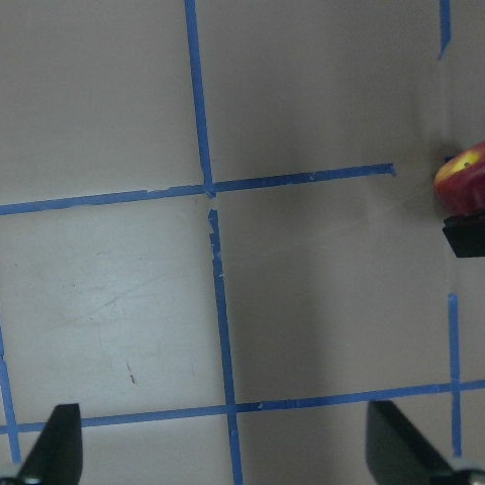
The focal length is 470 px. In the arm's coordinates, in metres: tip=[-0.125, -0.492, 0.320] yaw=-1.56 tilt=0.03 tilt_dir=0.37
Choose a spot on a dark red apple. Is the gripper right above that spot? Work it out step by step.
Dark red apple: at (470, 182)
Spot straight below the gripper: (202, 271)
Error right in the image ≈ 0.234 m
Error up in the image ≈ 0.083 m
Image right, in the arm's axes = (cos(yaw), sin(yaw)) = (cos(-1.56), sin(-1.56)) = (0.011, -1.000)
Image up, in the arm's axes = (-sin(yaw), cos(yaw)) = (1.000, 0.011)
Move = error right * image right + error up * image up = 0.234 * (0.011, -1.000) + 0.083 * (1.000, 0.011) = (0.086, -0.233) m
Target = tip + move = (-0.125, -0.492) + (0.086, -0.233) = (-0.039, -0.725) m
Distance to move = sqrt(0.086^2 + (-0.233)^2) = 0.248 m
Lined up (within 0.02 m)? 0.248 >= 0.02, so no
